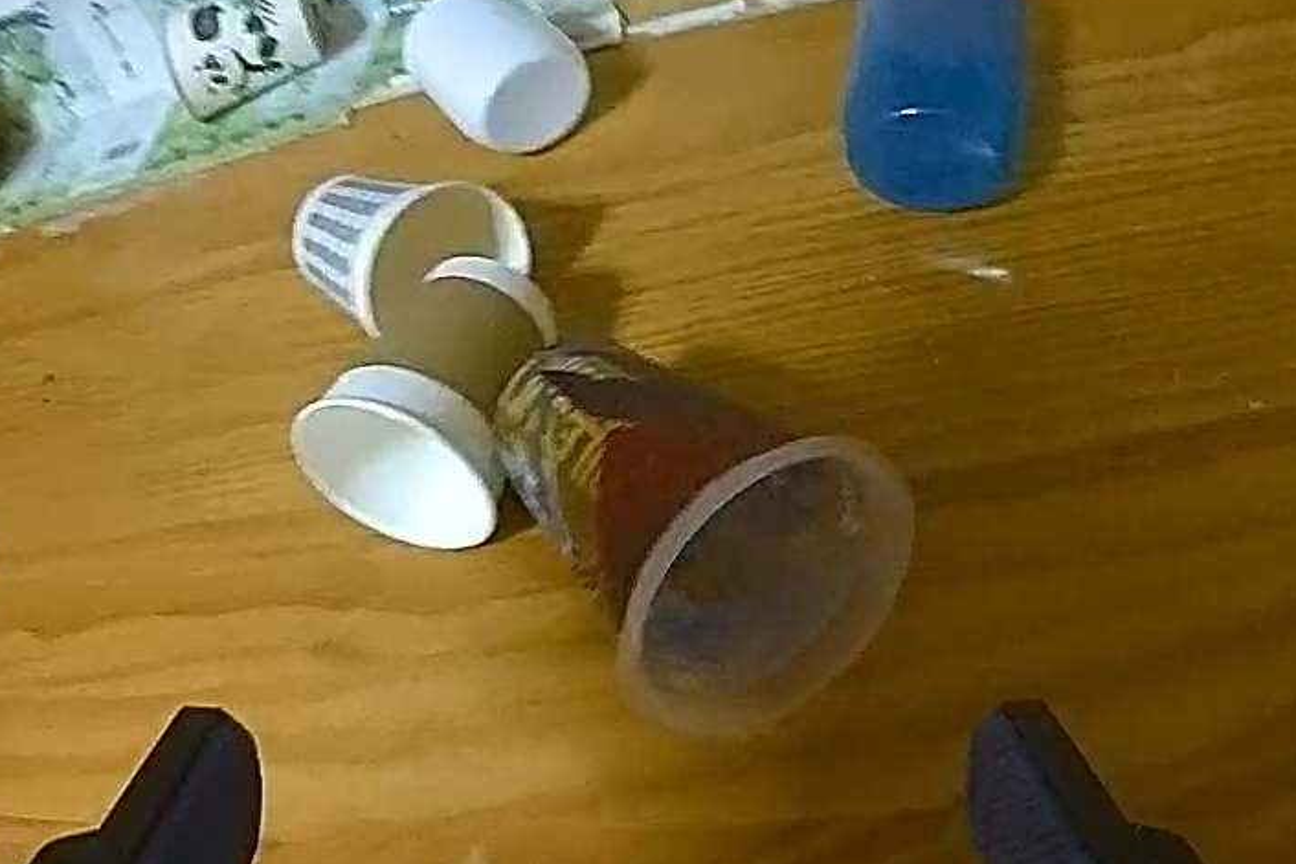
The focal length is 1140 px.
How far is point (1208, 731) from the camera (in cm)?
26.6
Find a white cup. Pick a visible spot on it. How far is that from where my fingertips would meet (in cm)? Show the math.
Where the fingertips would meet: pixel (625, 730), depth: about 12.9 cm
White cup: pixel (492, 63), depth: about 47.7 cm
Forward = object depth - fingertip depth = 47.7 - 12.9 = 34.8 cm
Right of the fingertips: about -5.5 cm
Down from the fingertips: about -19.1 cm
Straight-line distance = sqrt(forward^2 + right^2 + down^2) = sqrt(34.8^2 + (-5.5)^2 + (-19.1)^2) = 40.1 cm
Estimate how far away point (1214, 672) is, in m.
0.275
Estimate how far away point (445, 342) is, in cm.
36.4
